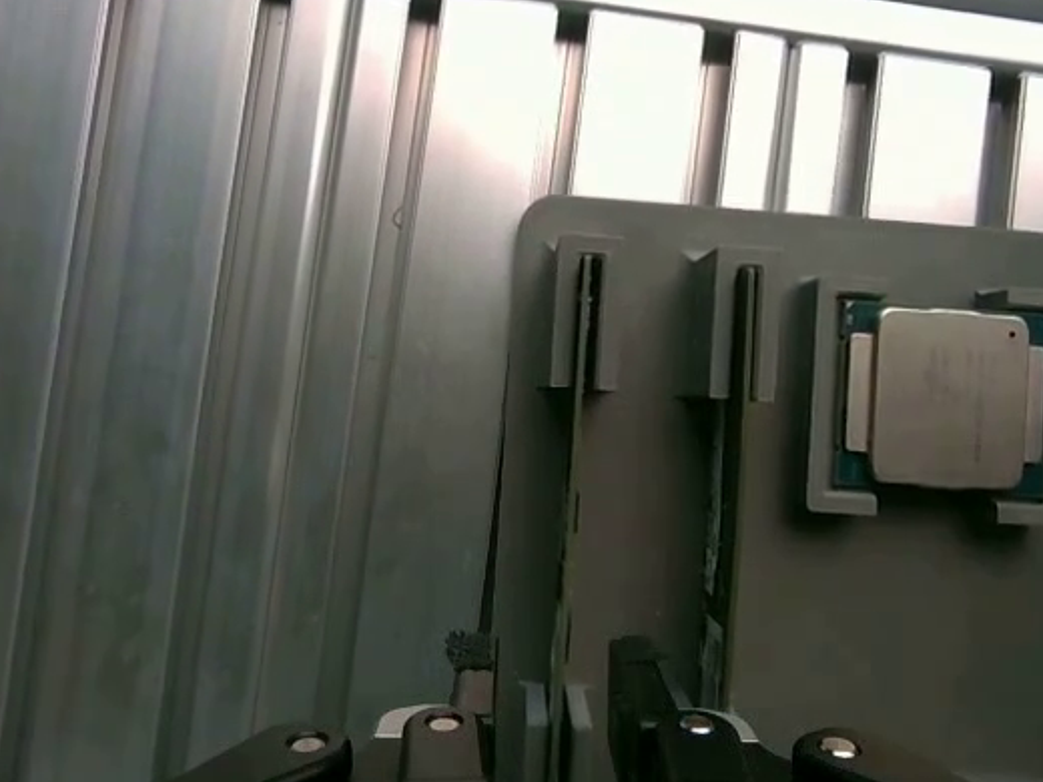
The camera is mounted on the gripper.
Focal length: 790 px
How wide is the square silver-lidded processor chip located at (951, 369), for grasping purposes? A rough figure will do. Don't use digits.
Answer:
Four centimetres.
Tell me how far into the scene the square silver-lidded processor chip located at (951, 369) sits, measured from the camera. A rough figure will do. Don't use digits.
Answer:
Nineteen centimetres.
